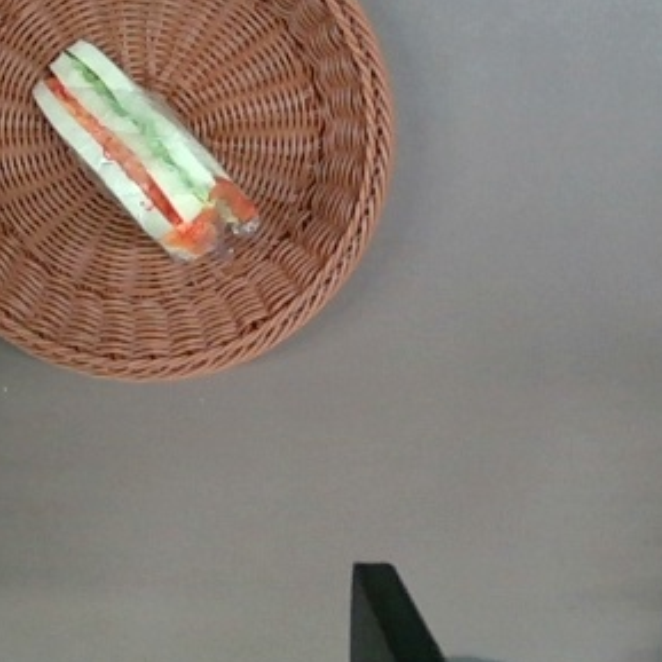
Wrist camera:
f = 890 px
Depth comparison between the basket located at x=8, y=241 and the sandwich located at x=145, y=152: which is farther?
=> basket
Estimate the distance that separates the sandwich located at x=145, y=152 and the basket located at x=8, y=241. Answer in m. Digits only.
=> 0.141
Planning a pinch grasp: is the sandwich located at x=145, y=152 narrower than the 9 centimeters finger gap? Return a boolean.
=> true
